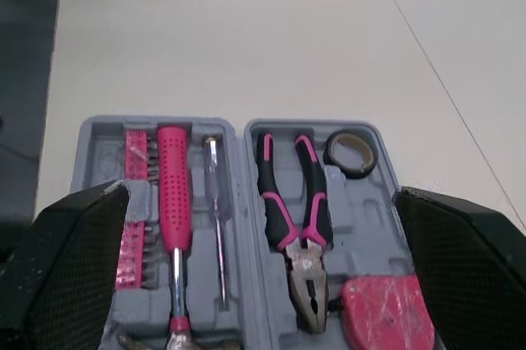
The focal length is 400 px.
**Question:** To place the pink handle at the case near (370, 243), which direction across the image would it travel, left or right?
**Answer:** Right.

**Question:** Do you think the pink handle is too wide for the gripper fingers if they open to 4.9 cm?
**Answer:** Nope.

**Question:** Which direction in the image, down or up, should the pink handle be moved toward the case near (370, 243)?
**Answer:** Down.

